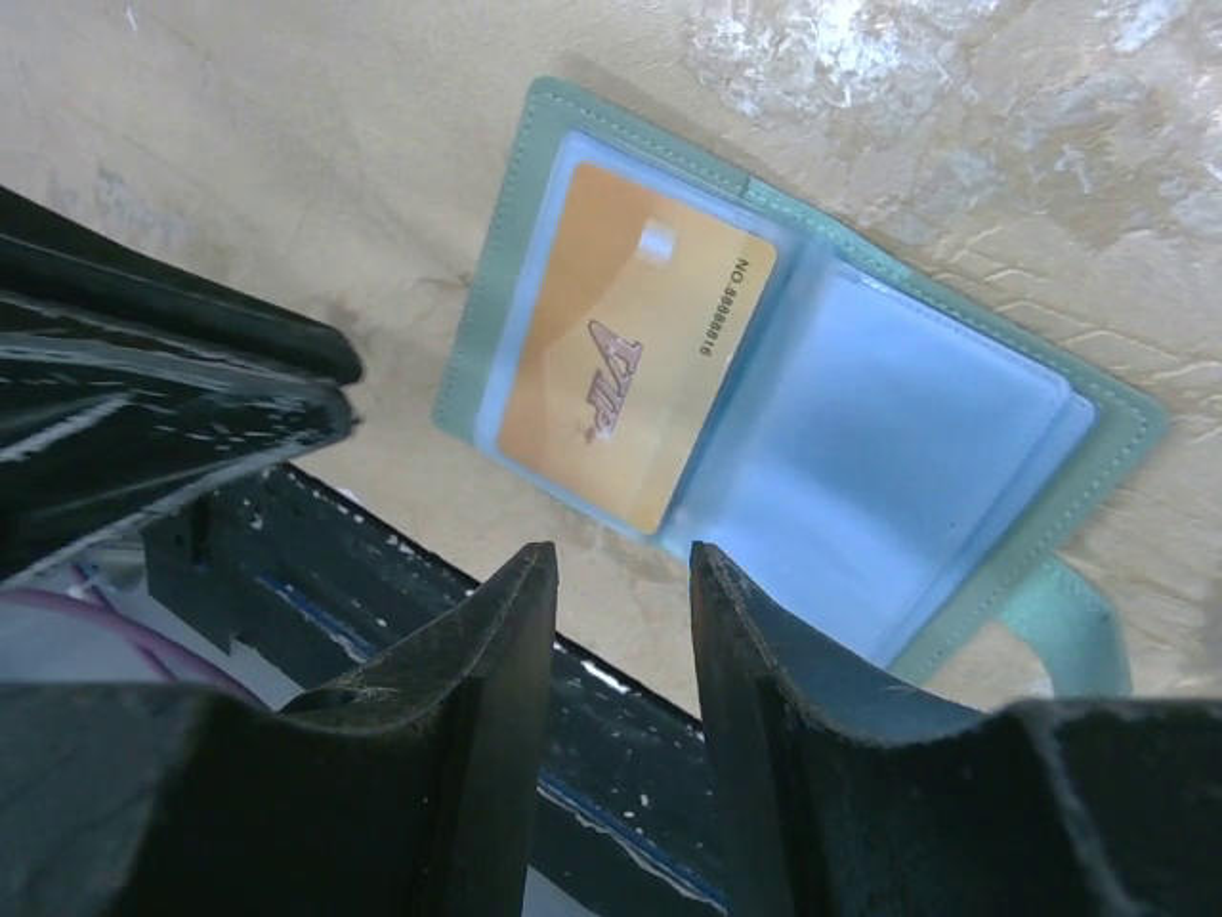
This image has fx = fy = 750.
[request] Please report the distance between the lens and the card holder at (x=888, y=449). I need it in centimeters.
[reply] 16.7 centimeters
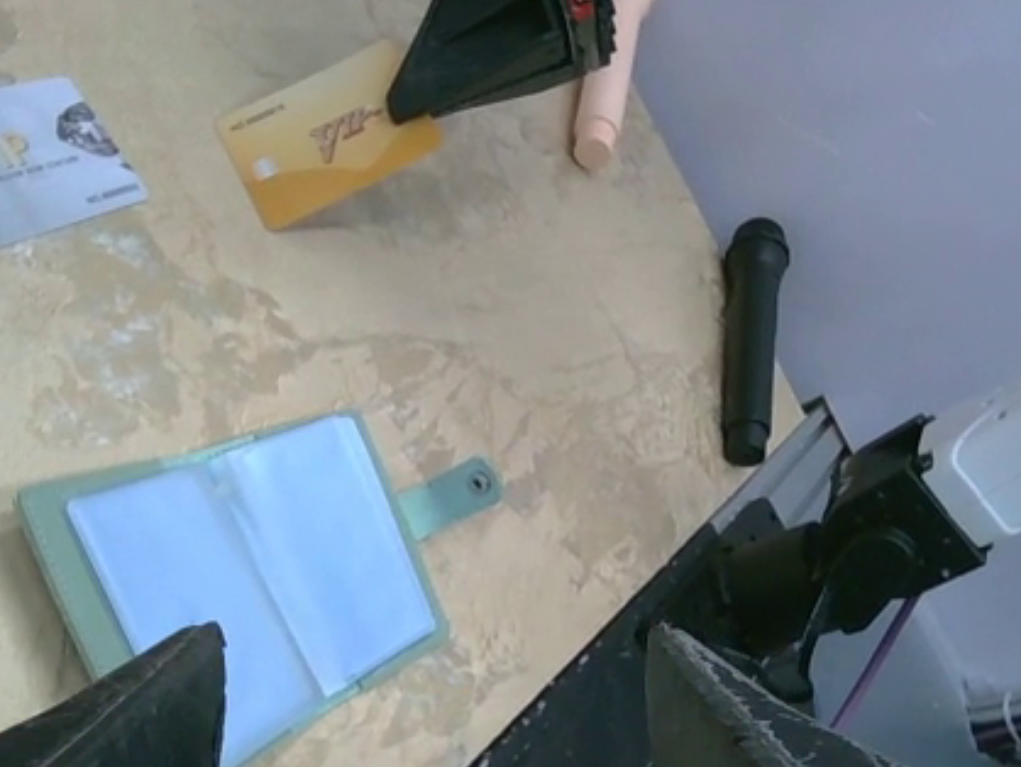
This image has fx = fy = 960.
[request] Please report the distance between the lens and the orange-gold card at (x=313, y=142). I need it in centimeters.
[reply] 40.9 centimeters
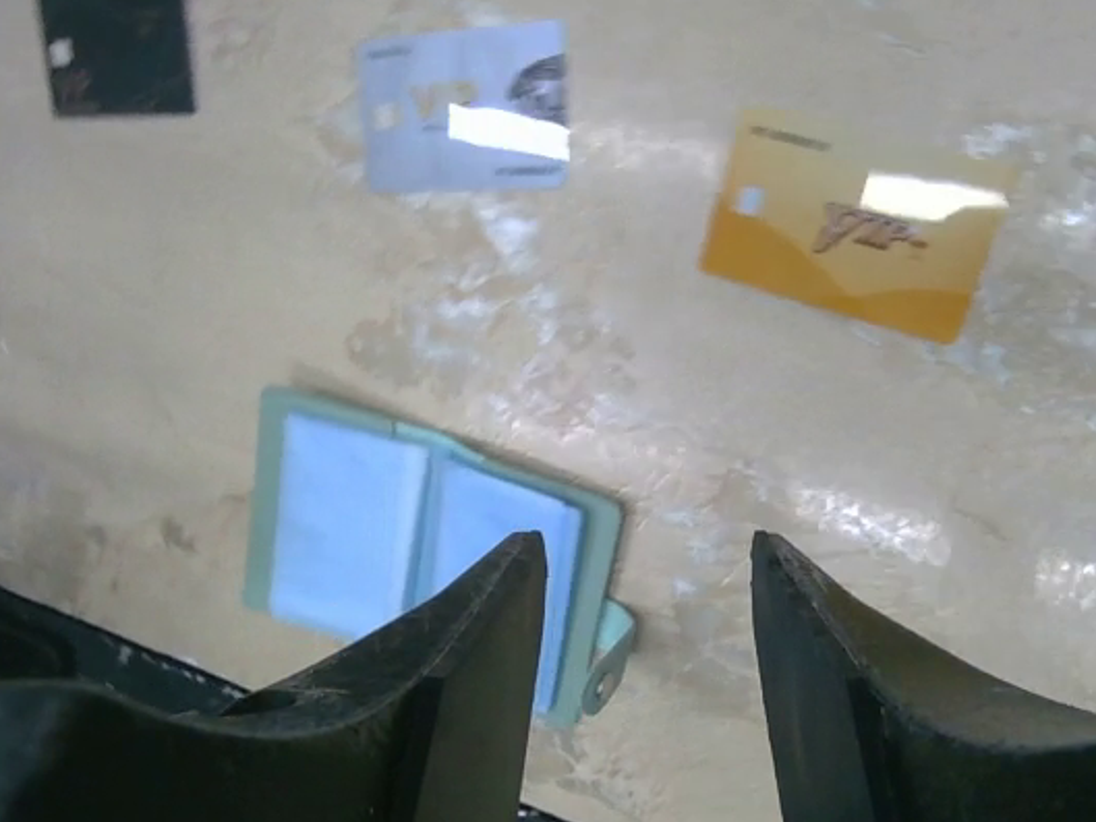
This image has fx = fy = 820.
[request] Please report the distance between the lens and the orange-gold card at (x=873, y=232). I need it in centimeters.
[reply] 24.9 centimeters
